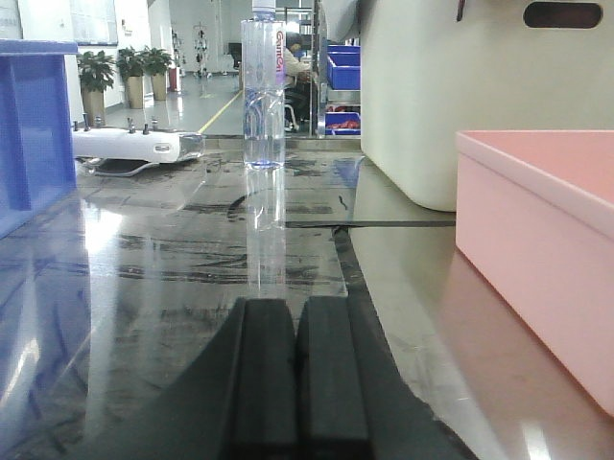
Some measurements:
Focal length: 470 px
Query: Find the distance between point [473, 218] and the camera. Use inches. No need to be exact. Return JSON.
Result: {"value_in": 15}
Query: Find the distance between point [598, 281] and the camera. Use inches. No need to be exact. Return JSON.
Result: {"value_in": 9}
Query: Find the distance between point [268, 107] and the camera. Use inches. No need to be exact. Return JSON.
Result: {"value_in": 25}
